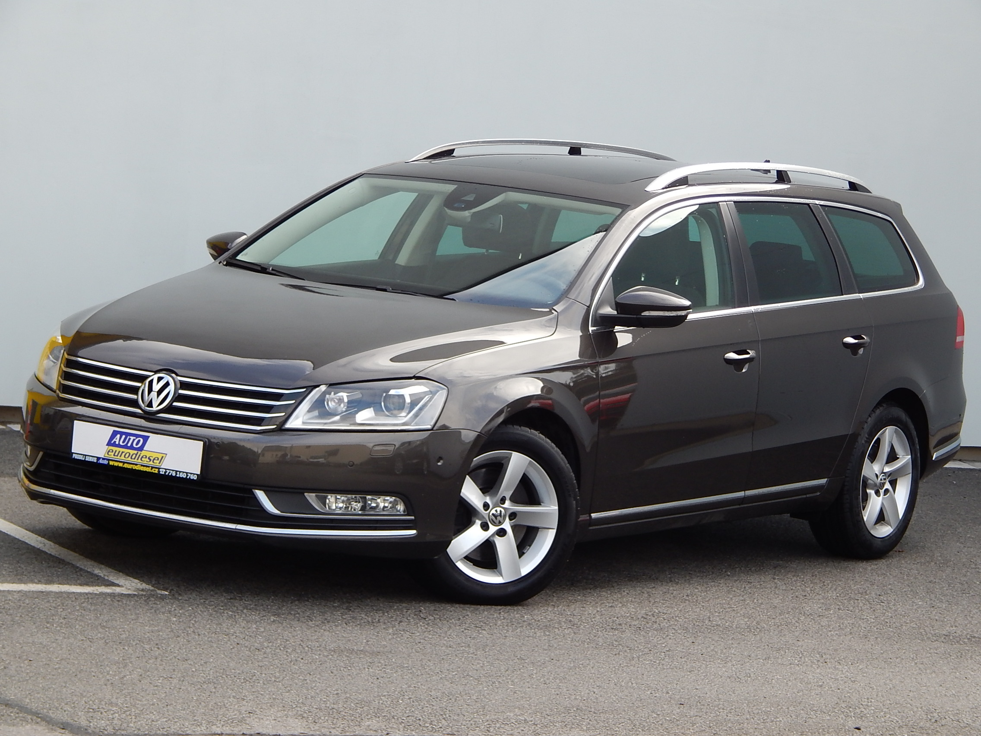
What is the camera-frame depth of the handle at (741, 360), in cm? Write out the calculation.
Edge pixels: (723, 357), (755, 357)
Actual span parallel to the image plane ~ 11.9 cm
Apparent span = 755 - 723 = 32 px
Focal length ~ 3730 px
Distance from the camera = focal length * actual span / apparent span = 3730 * 11.9 / 32 = 1387.1 cm
